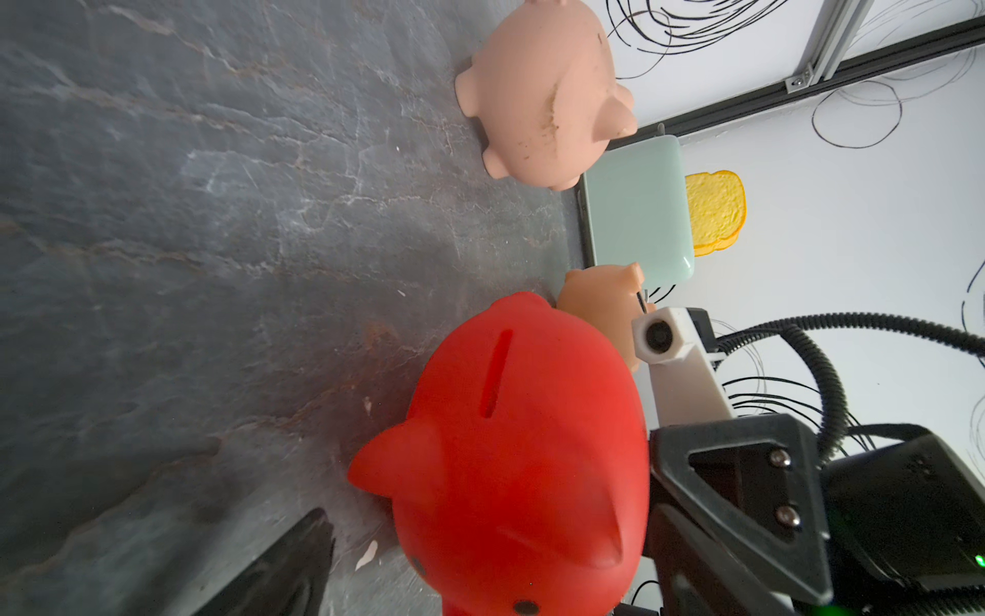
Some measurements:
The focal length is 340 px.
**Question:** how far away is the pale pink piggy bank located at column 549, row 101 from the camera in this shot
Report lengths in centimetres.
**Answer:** Approximately 22.2 cm.

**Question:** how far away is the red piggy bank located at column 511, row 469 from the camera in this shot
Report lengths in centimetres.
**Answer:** Approximately 8.8 cm.

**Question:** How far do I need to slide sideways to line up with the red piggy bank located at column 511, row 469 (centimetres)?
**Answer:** Right: 0.5 cm.

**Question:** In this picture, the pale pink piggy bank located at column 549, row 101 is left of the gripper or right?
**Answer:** Right.

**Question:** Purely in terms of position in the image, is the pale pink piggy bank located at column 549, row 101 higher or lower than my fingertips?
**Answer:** Higher.

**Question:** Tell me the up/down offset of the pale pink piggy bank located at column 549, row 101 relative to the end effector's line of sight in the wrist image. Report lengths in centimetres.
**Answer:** Up: 10.1 cm.

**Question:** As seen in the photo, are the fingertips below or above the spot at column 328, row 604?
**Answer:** Above.

